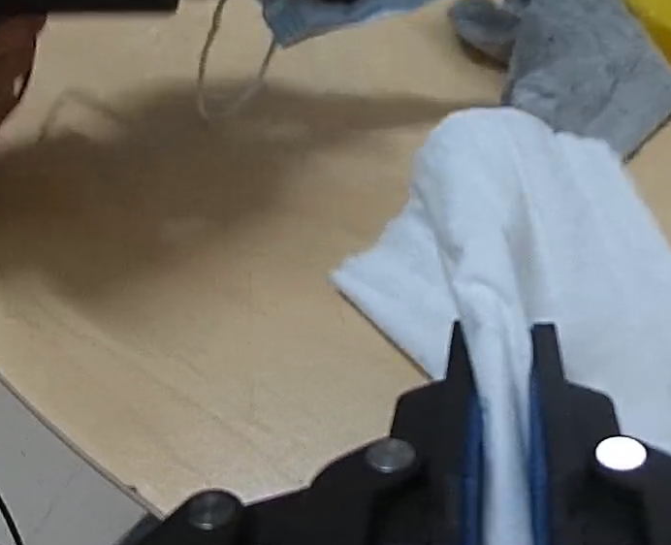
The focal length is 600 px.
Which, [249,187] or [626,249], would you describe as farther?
[249,187]

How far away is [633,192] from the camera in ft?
0.488

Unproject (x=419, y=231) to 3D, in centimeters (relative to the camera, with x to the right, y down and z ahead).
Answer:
(2.3, -1.1, 15.9)

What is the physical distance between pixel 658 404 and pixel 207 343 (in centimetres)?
11.4

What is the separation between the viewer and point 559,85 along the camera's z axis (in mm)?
184

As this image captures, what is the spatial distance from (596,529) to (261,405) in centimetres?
9.4

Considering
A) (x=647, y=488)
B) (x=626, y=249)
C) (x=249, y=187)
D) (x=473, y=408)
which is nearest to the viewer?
(x=647, y=488)

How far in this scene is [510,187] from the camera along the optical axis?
0.145 m

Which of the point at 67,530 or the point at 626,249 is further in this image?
the point at 67,530

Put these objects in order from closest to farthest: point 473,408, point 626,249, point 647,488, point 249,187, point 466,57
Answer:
point 647,488, point 473,408, point 626,249, point 249,187, point 466,57

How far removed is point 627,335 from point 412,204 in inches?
2.73

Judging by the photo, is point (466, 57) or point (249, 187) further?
point (466, 57)

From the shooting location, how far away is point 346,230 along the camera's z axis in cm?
17.7

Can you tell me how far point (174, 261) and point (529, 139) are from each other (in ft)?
0.373

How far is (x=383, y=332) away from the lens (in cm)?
15.2

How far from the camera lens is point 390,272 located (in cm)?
15.7

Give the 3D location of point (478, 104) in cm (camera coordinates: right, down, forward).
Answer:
(5.1, -6.1, 20.4)

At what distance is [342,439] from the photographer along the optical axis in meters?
0.136

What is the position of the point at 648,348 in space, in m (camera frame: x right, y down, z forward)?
(0.069, 0.019, 0.120)

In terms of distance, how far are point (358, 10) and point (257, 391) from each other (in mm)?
131

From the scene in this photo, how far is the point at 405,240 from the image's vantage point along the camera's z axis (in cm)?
16.0

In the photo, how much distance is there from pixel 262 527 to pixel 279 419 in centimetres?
6.6

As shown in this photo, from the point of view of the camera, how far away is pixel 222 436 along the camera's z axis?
143 mm
